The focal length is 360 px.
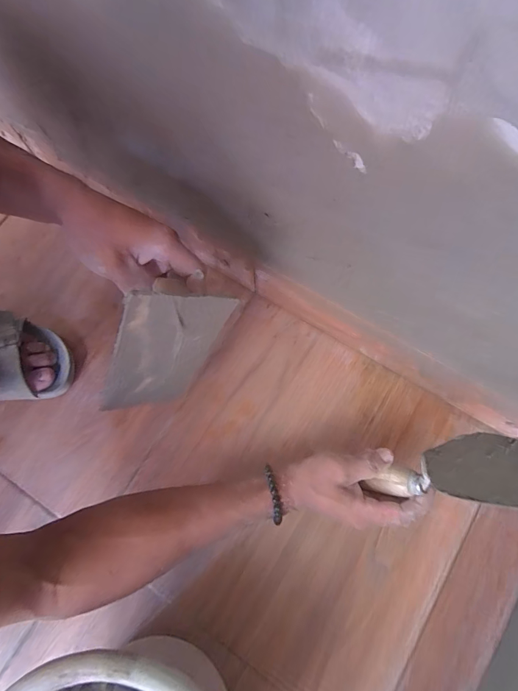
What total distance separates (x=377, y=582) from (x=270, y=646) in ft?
0.462

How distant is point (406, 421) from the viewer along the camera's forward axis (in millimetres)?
456

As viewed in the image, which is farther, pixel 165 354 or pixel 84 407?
pixel 84 407

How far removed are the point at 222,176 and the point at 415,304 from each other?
20.3 centimetres

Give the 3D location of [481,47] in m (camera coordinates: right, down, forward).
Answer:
(0.085, -0.113, 0.137)

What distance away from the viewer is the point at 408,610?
406 mm

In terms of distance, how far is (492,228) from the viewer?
0.676 feet

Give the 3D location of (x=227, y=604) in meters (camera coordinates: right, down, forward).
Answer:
(-0.037, 0.302, 0.420)

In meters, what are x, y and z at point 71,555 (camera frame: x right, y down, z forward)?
(-0.160, 0.179, 0.307)

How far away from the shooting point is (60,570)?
0.297 meters

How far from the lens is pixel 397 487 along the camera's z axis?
0.349 metres

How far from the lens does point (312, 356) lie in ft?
1.592

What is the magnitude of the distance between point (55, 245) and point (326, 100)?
19.28 inches

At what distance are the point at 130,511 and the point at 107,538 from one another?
0.099ft

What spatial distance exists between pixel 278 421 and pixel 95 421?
24.2 centimetres

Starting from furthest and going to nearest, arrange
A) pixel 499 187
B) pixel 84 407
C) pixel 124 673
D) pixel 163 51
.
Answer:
1. pixel 84 407
2. pixel 124 673
3. pixel 163 51
4. pixel 499 187

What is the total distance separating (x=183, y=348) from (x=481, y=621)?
0.380 metres

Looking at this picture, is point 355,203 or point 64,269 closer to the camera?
point 355,203

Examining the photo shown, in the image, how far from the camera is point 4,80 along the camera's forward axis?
0.394m

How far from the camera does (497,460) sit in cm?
28.9

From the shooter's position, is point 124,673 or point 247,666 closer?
point 124,673

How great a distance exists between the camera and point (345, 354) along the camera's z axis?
480 millimetres

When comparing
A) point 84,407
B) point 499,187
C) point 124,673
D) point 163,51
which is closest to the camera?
point 499,187
